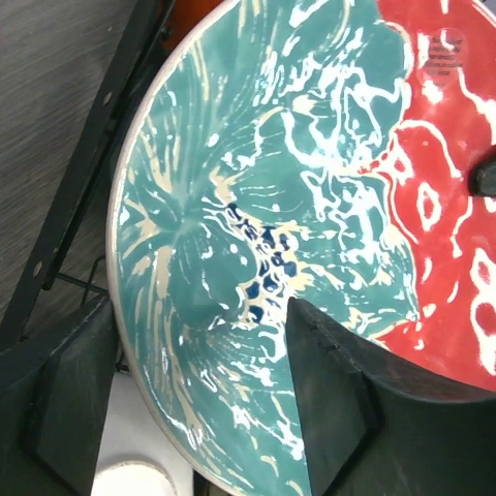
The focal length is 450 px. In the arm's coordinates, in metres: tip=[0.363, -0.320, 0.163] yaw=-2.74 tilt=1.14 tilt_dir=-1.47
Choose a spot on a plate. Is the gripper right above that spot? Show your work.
Plate: pixel (327, 111)
Going straight down, the gripper lands at: (191, 304)
Error right in the picture ≈ 0.046 m
Error up in the picture ≈ 0.074 m
Picture right, in the arm's axes = (cos(yaw), sin(yaw)) = (cos(-2.74), sin(-2.74)) = (-0.920, -0.391)
Picture up, in the arm's axes = (-sin(yaw), cos(yaw)) = (0.391, -0.920)
Move = error right × picture right + error up × picture up = 0.046 × (-0.920, -0.391) + 0.074 × (0.391, -0.920) = (-0.013, -0.086) m
Target = tip + move = (0.363, -0.320) + (-0.013, -0.086) = (0.350, -0.406) m
Distance to move = √((-0.013)² + (-0.086)²) = 0.087 m
Lined up (within 0.02 m)? 0.087 ≥ 0.02, so no
